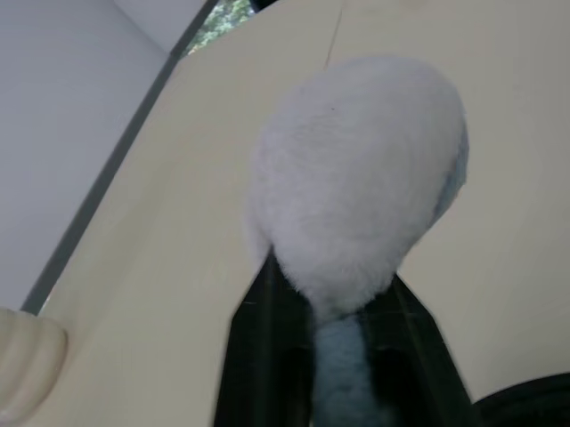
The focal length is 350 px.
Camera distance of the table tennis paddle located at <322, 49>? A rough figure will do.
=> I can't find the table tennis paddle in this picture.
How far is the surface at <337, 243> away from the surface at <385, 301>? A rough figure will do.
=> That's roughly 14 mm.
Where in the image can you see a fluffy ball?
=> <355, 179>
